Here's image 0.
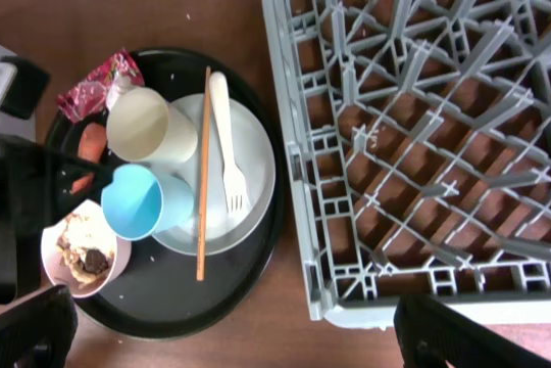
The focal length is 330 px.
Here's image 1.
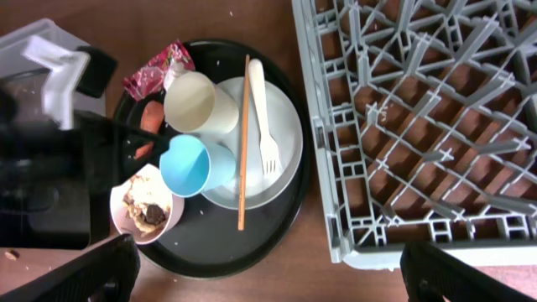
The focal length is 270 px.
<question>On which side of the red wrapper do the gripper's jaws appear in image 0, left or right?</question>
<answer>right</answer>
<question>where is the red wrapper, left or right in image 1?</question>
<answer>left</answer>
